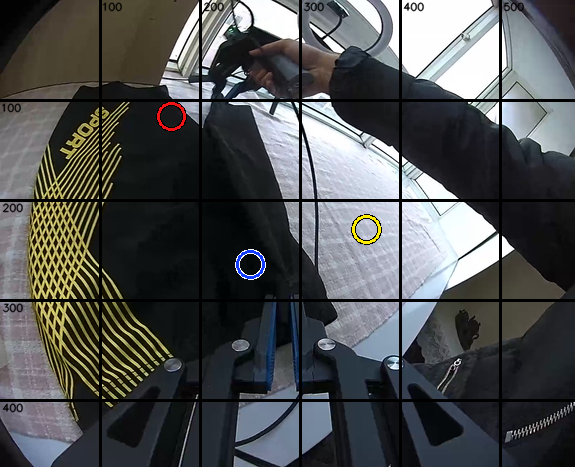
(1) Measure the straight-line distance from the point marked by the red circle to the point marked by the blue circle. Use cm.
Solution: 25.5 cm.
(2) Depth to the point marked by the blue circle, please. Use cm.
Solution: 20.7 cm.
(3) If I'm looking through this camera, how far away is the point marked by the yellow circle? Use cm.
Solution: 42.7 cm.
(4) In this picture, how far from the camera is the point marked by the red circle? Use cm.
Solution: 26.0 cm.
